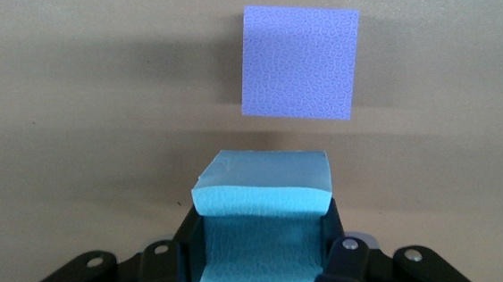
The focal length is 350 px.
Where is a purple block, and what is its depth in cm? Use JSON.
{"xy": [298, 58], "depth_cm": 17.8}
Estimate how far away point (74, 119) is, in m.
0.25
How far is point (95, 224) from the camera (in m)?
0.27
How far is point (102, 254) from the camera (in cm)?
11.2
